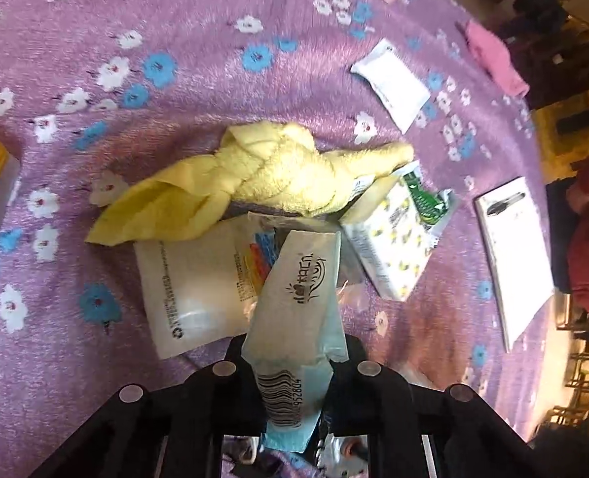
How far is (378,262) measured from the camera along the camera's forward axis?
17.9 centimetres

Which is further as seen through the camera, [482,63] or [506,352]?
[482,63]

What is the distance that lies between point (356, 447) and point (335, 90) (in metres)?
0.244

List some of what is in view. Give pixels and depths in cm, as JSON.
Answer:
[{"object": "lined notepad", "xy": [512, 253], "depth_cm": 30.1}, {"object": "green sachet", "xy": [425, 201], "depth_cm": 21.0}, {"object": "pink cloth", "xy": [495, 55], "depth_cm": 34.9}, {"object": "purple floral tablecloth", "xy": [179, 16], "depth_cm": 17.5}, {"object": "pen", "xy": [504, 202], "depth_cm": 30.8}, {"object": "knotted yellow towel", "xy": [268, 174], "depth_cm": 14.7}]

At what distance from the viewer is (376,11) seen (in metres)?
0.271

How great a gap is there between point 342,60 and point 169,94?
0.151 metres

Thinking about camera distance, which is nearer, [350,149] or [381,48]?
[350,149]

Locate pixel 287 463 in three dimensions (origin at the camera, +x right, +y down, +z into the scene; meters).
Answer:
(-0.004, 0.141, 0.152)

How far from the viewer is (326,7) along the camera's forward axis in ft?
0.781

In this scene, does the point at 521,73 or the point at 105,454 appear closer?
the point at 105,454

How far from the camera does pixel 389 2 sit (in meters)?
0.286

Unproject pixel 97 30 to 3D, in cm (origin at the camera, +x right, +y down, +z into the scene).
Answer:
(-14.4, -15.3, 14.8)

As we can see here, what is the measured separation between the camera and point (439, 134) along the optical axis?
0.905 feet

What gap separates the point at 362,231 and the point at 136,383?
0.511 feet

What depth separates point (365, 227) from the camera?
165mm

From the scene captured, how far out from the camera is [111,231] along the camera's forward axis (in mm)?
138

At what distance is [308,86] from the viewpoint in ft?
0.682

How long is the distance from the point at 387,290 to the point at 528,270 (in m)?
0.273
